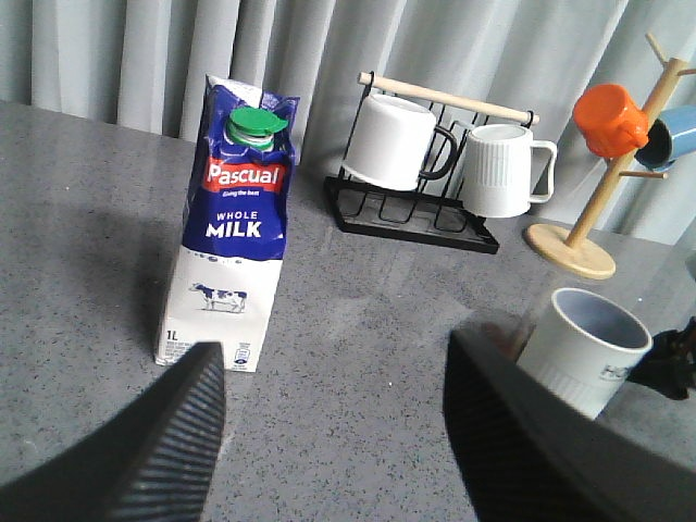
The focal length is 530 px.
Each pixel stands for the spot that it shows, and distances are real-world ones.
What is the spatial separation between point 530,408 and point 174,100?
29.89 inches

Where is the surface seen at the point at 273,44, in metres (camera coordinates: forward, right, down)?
(0.743, -0.104, -0.267)

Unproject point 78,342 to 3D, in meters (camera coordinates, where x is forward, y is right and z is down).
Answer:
(0.389, -0.195, 0.076)

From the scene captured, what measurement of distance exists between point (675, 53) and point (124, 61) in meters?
0.791

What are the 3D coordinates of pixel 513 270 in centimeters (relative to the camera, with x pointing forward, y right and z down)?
(69.7, 21.6, 4.4)

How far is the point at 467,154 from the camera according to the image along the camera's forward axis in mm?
673

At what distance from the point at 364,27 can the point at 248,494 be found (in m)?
0.611

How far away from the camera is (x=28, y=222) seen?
0.496 meters

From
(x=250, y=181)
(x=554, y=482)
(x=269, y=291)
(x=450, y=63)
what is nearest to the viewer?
(x=554, y=482)

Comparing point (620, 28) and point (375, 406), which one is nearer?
point (375, 406)

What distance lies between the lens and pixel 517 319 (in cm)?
59.5

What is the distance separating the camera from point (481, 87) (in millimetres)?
814

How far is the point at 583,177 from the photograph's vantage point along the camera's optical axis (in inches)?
34.50

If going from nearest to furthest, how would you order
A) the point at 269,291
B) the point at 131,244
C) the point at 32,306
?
the point at 269,291
the point at 32,306
the point at 131,244

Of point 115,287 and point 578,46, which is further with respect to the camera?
point 578,46

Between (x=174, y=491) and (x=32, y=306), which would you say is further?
(x=32, y=306)

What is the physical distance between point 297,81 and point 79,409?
54.2 centimetres

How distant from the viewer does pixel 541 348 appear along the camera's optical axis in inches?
17.84

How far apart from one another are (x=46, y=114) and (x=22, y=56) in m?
0.085

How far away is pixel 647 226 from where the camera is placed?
0.953 metres

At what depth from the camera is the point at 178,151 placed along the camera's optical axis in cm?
72.1

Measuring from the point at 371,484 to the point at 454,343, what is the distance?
0.937 ft

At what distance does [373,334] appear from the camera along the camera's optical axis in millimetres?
497
